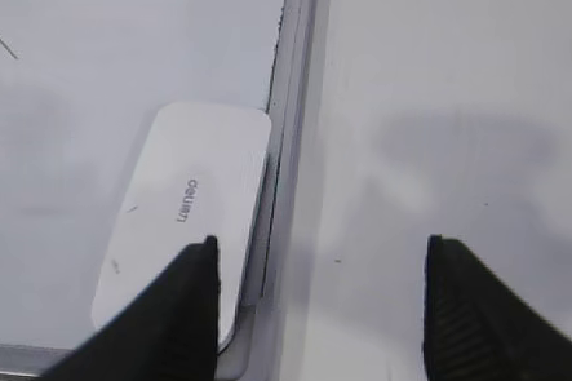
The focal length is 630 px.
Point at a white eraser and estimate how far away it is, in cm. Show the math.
Pixel: (198, 175)
Opposite edges: (122, 208), (251, 233)
Apparent size = sqrt((251 - 122)**2 + (233 - 208)**2) = 131 px
Actual size ~ 6.1 cm
Depth = focal length * actual size / apparent size = 630 * 6.1 / 131 = 29.3 cm
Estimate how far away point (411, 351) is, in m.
0.30
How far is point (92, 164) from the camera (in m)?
0.34
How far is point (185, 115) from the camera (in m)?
0.33
